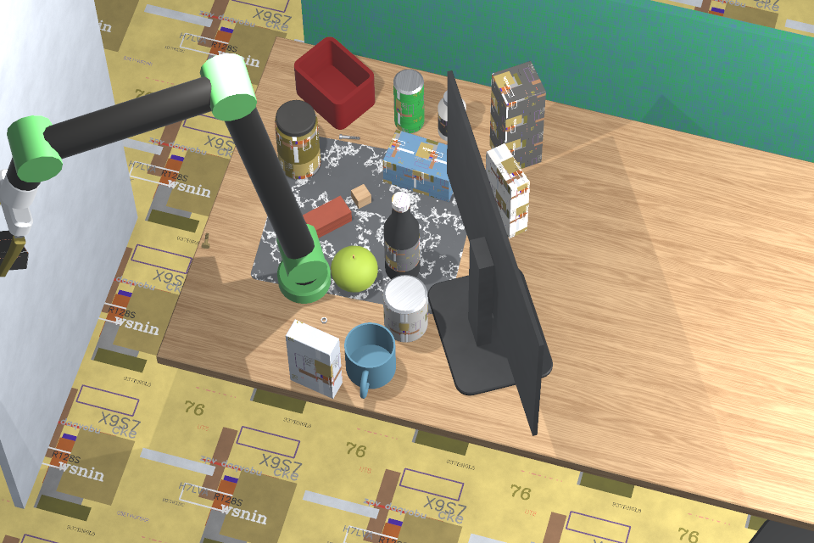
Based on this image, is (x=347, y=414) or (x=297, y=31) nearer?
(x=347, y=414)

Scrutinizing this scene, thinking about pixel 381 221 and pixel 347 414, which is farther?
pixel 347 414

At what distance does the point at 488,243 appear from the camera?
418.6 cm

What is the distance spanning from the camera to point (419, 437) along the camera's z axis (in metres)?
5.268

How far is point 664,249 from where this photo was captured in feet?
14.795

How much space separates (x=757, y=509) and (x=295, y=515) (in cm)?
121.6

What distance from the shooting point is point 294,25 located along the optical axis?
5.756 metres

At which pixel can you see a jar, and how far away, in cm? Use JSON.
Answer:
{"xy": [298, 139], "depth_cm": 446.6}

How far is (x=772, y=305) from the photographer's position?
4453 mm

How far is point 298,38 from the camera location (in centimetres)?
574.0

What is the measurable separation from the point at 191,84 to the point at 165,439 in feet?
4.998

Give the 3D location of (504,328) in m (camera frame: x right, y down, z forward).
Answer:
(0.158, 0.093, 4.244)

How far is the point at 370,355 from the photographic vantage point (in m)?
4.412

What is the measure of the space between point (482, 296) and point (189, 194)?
4.699 ft

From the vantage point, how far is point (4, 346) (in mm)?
4801

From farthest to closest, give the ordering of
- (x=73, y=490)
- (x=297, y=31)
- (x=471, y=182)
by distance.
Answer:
(x=297, y=31)
(x=73, y=490)
(x=471, y=182)

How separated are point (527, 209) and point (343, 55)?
451mm

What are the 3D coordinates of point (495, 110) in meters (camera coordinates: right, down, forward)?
(0.152, -0.275, 4.480)
